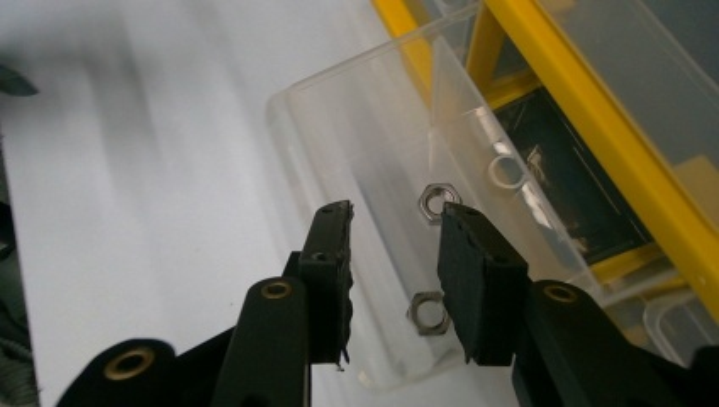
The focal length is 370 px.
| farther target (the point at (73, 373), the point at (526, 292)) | the point at (73, 373) |
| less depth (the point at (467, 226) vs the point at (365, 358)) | the point at (467, 226) |
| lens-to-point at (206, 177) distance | 10.3 inches |
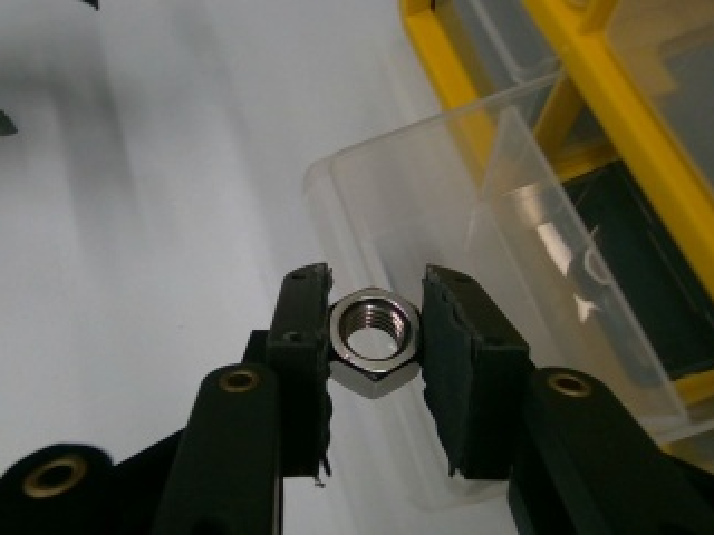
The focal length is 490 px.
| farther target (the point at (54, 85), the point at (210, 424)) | the point at (54, 85) |
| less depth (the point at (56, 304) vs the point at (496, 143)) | the point at (496, 143) |
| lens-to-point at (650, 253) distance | 9.9 inches |
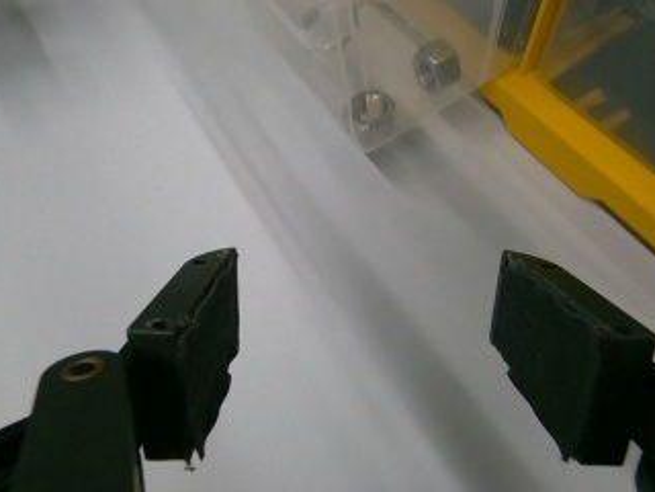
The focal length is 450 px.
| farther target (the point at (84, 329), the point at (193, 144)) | the point at (193, 144) |
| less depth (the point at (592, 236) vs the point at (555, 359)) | the point at (555, 359) |
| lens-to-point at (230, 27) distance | 11.4 inches |
